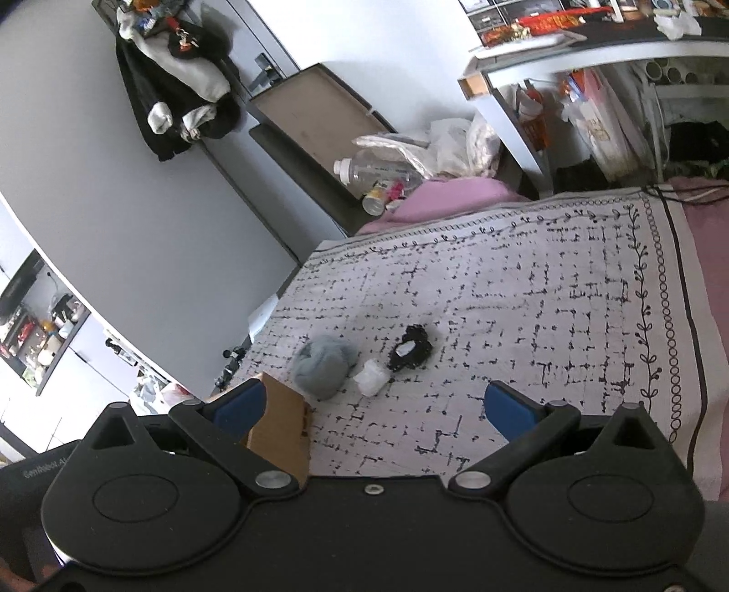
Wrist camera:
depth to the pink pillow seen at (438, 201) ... 66.3 centimetres.
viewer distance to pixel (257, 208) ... 168.0 centimetres.
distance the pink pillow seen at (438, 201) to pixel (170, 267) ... 125.6 centimetres.
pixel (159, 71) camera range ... 88.2 centimetres.
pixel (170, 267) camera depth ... 134.6 centimetres.
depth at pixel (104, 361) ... 191.4 centimetres.
